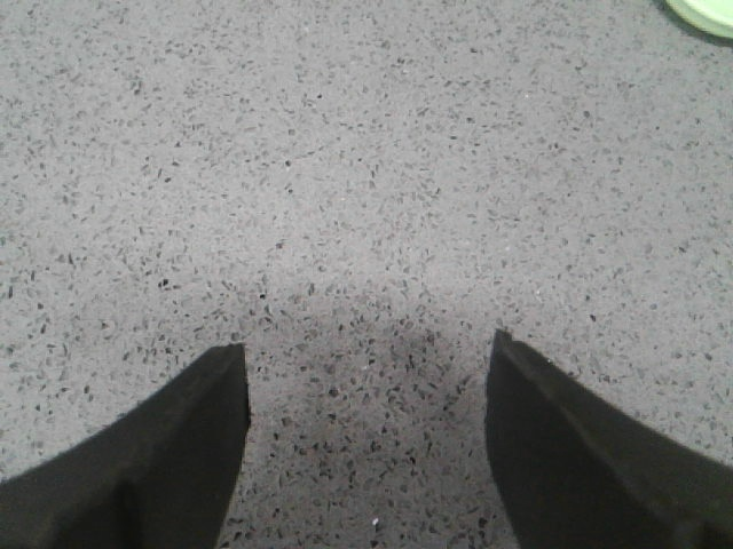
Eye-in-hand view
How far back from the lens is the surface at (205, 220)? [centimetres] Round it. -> Roughly 20 cm.
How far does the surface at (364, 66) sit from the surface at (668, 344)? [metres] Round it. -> Straight line: 0.15 m.
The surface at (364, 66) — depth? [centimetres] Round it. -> I'd estimate 23 cm.
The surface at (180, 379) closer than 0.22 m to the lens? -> Yes.
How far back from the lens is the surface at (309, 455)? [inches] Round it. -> The surface at (309, 455) sits about 7 in away.
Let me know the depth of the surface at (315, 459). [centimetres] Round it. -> That's 17 cm.
